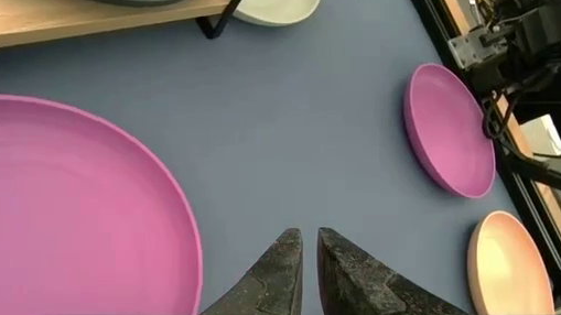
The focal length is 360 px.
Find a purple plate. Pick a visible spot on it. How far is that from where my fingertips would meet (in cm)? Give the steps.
Where the fingertips would meet: pixel (310, 249), depth: about 11.0 cm
Purple plate: pixel (452, 145), depth: about 50.4 cm
Forward = object depth - fingertip depth = 50.4 - 11.0 = 39.4 cm
Right of the fingertips: about 23.8 cm
Down from the fingertips: about -7.7 cm
Total distance = sqrt(forward^2 + right^2 + down^2) = sqrt(39.4^2 + 23.8^2 + (-7.7)^2) = 46.7 cm
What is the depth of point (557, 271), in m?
0.59
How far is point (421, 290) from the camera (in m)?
0.07
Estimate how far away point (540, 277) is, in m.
0.52
